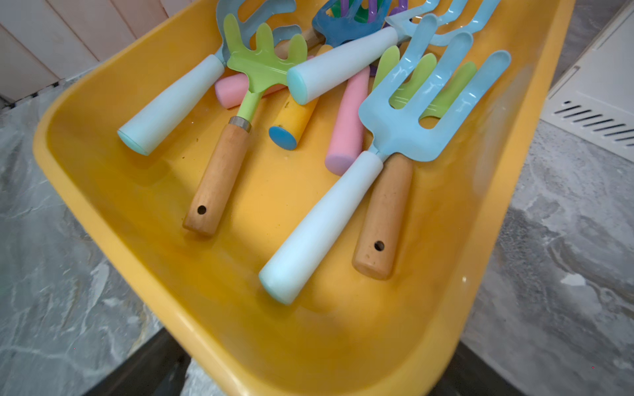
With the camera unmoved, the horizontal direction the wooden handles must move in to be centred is right.
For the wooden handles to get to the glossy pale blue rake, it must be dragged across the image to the right.
